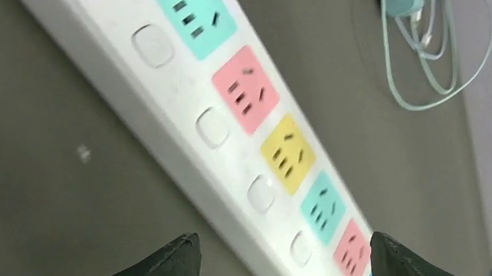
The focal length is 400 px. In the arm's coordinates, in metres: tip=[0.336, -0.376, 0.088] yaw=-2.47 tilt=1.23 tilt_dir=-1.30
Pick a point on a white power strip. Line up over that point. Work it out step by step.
White power strip: pixel (151, 22)
Going straight down, the gripper lands at: (181, 248)
Error right in the image ≈ -0.042 m
Error up in the image ≈ 0.089 m
Image right, in the arm's axes = (cos(yaw), sin(yaw)) = (cos(-2.47), sin(-2.47)) = (-0.783, -0.622)
Image up, in the arm's axes = (-sin(yaw), cos(yaw)) = (0.622, -0.783)
Move = error right × image right + error up × image up = -0.042 × (-0.783, -0.622) + 0.089 × (0.622, -0.783) = (0.088, -0.044) m
Target = tip + move = (0.336, -0.376) + (0.088, -0.044) = (0.424, -0.420) m
Length of the move = √(0.088² + (-0.044)²) = 0.098 m
Lined up before the move (within 0.02 m)? 0.098 ≥ 0.02, so no
